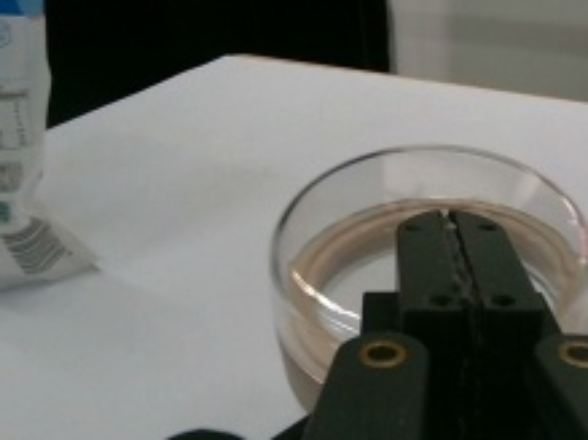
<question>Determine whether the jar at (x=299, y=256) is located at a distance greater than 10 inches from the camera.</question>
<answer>no</answer>
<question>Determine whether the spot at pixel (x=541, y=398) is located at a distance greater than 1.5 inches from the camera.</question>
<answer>yes</answer>
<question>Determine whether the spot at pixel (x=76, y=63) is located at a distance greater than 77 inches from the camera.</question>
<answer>no</answer>
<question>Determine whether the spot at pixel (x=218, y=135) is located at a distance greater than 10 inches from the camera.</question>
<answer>yes</answer>
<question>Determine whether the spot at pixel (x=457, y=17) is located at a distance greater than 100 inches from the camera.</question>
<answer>no</answer>
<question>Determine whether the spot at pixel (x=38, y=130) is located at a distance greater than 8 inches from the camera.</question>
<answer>yes</answer>
